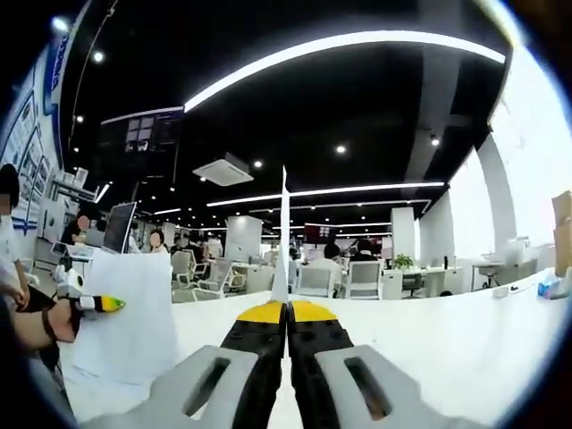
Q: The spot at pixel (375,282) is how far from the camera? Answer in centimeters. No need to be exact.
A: 219 centimeters.
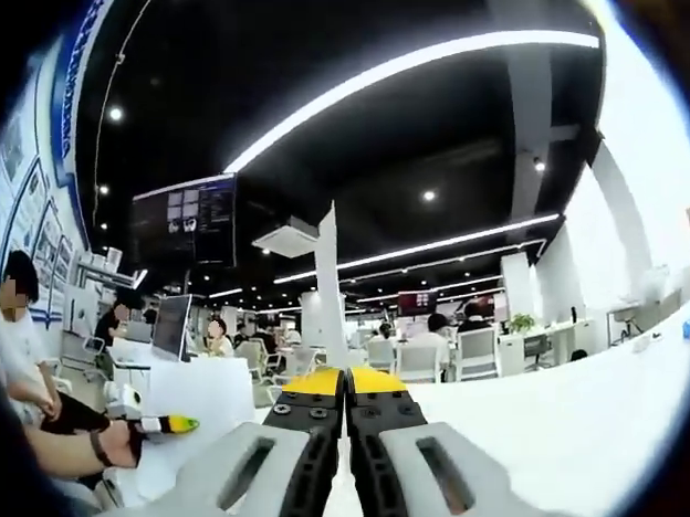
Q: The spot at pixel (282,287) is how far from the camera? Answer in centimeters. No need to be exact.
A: 539 centimeters.
